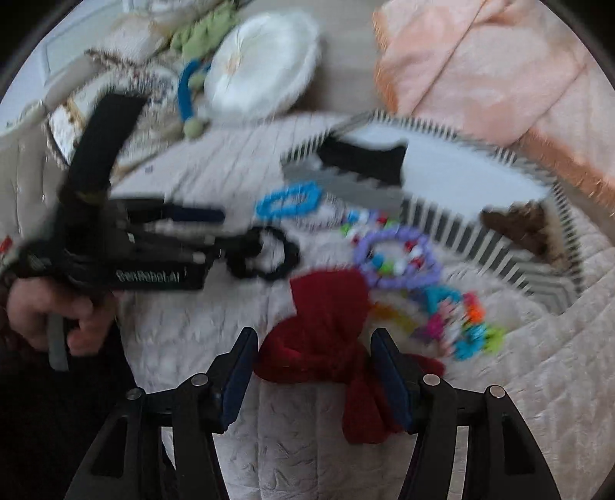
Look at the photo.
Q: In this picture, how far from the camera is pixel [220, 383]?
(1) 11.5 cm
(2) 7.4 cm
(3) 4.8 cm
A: (2) 7.4 cm
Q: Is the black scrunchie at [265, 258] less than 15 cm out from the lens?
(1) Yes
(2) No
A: (2) No
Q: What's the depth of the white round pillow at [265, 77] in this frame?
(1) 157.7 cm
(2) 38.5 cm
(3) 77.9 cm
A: (2) 38.5 cm
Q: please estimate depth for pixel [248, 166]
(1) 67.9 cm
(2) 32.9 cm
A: (2) 32.9 cm
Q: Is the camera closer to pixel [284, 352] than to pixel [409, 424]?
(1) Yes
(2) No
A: (2) No
